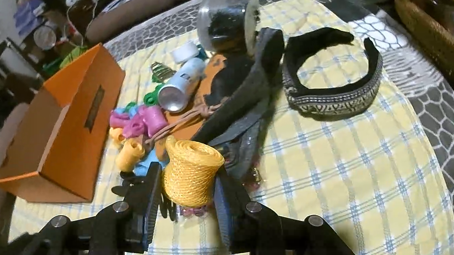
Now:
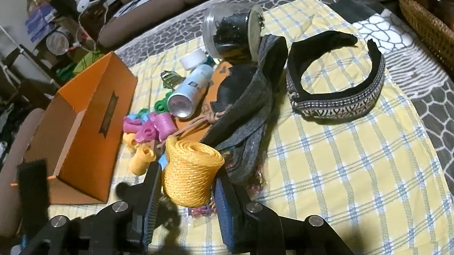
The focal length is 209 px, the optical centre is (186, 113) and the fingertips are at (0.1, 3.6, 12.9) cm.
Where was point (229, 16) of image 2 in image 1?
[224, 8]
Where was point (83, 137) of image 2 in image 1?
[67, 132]
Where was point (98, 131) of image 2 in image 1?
[83, 126]
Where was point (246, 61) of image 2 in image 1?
[241, 54]
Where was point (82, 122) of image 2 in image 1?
[67, 116]
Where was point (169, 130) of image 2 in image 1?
[159, 125]
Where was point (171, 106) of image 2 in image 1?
[162, 98]
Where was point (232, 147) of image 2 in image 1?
[227, 143]
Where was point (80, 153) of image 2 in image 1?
[64, 148]
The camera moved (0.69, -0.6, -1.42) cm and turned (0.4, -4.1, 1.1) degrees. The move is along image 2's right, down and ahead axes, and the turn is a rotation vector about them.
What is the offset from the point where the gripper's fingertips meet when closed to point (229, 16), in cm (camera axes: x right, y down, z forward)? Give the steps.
Match in image 1: (224, 8)
Lens distortion: too large to triangulate
Estimated depth: about 23.2 cm
Right of the camera: about 5.4 cm
Down from the camera: about -12.0 cm
From the fingertips = (right, down, depth) - fingertips = (5.4, -12.0, 23.2) - (0.1, 3.6, 12.9) = (5.3, -15.6, 10.3) cm
Is that point where the fingertips would close? no
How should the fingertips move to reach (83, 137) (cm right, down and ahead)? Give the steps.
Match in image 1: (67, 132)
Lens distortion: too large to triangulate
Estimated depth: about 27.4 cm
Right of the camera: about -14.8 cm
Down from the camera: about 3.4 cm
From the fingertips = (right, down, depth) - fingertips = (-14.8, 3.4, 27.4) - (0.1, 3.6, 12.9) = (-14.9, -0.2, 14.5) cm
Is that point where the fingertips would close? no
